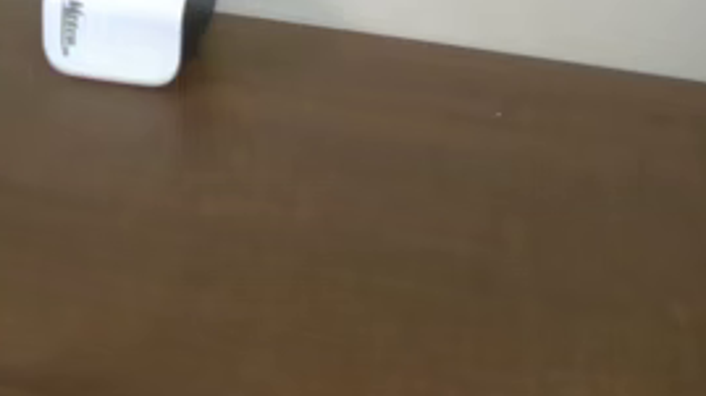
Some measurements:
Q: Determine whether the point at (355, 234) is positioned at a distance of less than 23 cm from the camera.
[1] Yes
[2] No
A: 2
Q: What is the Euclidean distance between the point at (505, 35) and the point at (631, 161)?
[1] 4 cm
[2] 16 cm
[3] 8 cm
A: 2
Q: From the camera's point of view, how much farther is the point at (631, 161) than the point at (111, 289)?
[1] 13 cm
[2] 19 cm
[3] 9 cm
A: 1
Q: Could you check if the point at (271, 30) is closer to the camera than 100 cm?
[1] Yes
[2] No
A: 1
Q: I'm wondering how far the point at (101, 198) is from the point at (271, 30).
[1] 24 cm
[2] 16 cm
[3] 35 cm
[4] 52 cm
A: 1
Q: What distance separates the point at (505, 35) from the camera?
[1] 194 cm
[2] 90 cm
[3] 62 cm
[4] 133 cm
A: 3
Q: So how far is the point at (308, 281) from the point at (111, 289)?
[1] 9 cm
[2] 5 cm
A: 1
